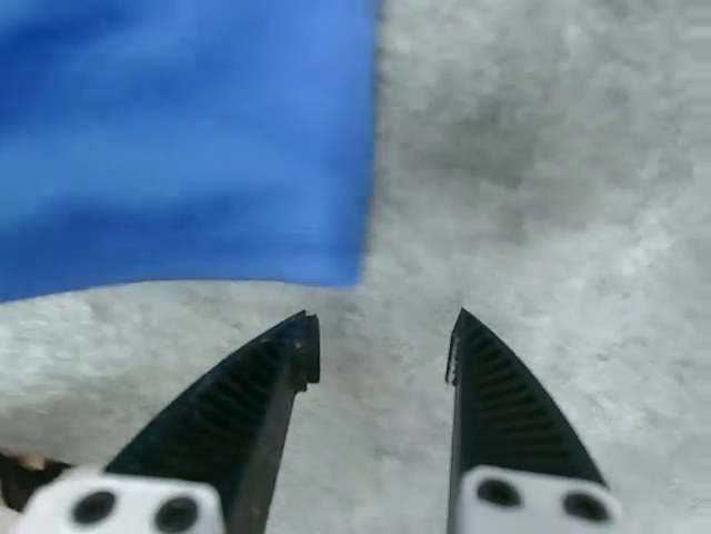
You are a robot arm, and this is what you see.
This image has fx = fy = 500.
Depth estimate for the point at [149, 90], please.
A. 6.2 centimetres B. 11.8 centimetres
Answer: B
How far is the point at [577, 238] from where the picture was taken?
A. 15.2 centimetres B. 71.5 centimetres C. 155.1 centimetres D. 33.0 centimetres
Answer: A
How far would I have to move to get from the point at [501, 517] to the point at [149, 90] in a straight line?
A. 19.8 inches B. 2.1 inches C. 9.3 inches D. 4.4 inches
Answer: D
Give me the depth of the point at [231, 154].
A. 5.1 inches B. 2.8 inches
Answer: A
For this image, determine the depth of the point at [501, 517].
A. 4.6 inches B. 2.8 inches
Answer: B
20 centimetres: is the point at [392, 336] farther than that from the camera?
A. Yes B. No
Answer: B
